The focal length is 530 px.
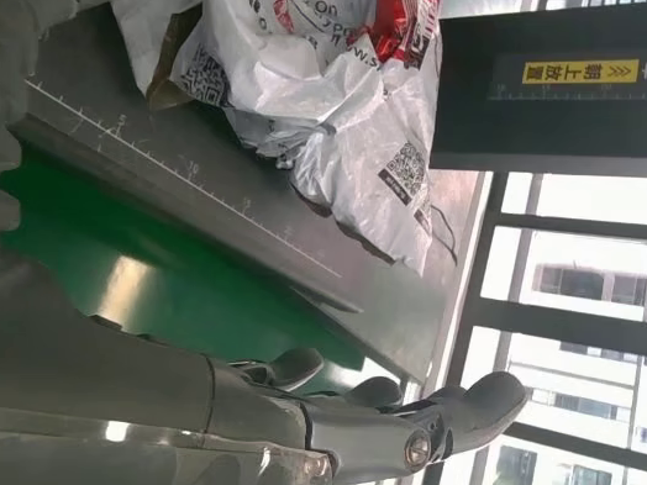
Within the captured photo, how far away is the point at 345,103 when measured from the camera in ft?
0.736

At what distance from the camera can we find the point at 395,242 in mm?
345

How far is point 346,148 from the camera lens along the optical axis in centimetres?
30.8

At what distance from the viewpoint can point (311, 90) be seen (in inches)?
8.61

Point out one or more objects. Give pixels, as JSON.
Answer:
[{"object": "package", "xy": [319, 53]}]

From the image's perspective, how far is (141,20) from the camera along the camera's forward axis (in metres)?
0.240

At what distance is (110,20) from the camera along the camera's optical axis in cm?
25.5

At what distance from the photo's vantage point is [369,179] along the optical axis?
32.2 cm

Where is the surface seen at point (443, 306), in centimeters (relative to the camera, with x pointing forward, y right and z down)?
(74.5, 17.3, 9.2)

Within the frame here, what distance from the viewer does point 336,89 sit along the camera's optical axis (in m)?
0.221
